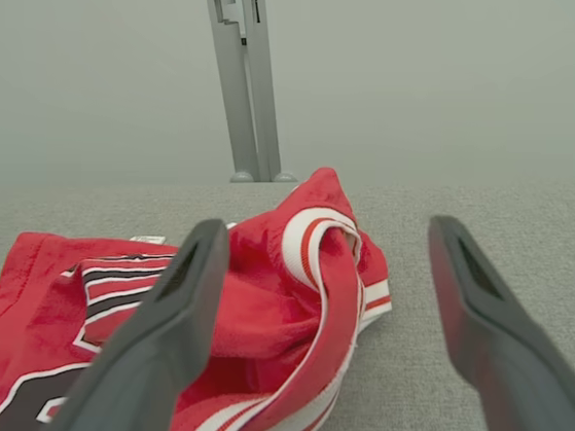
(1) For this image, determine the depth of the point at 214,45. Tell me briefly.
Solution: Roughly 0.716m from the viewpoint.
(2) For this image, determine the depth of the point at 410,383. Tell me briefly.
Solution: Roughly 0.252m from the viewpoint.
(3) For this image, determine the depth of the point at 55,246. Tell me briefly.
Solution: Roughly 0.345m from the viewpoint.
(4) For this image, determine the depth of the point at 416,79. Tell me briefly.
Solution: Roughly 0.693m from the viewpoint.
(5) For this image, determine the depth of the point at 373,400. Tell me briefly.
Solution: Roughly 0.245m from the viewpoint.
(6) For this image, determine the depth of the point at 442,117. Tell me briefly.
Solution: Roughly 0.715m from the viewpoint.
